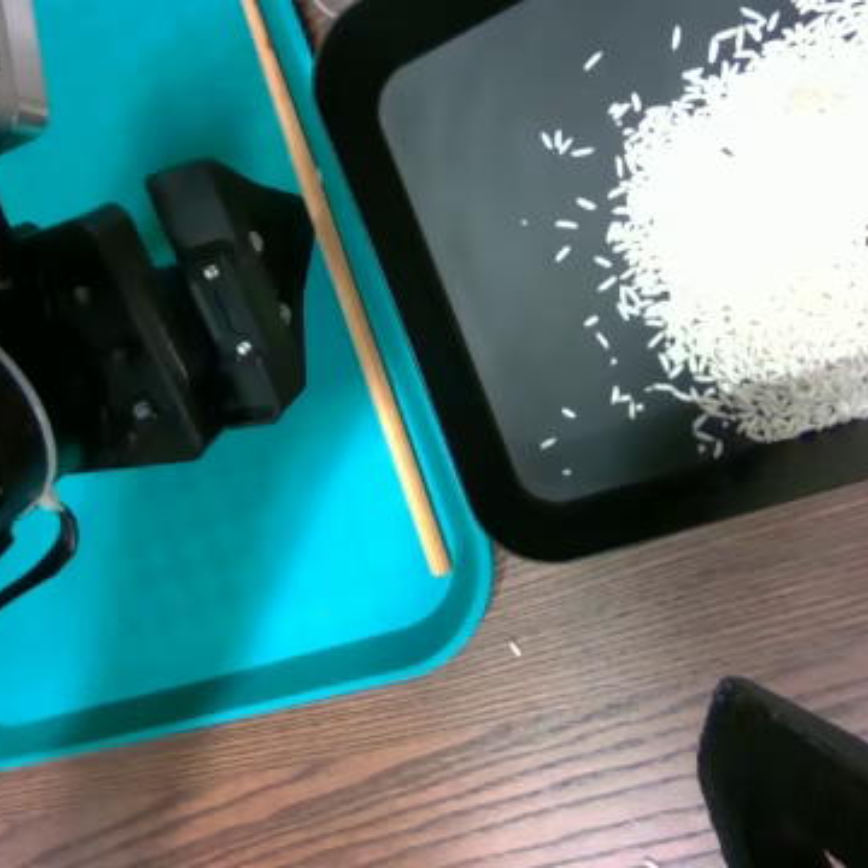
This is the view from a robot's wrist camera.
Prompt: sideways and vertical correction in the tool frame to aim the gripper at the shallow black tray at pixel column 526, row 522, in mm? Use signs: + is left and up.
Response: -72, -75

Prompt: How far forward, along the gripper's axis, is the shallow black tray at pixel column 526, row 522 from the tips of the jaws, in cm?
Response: 17.0

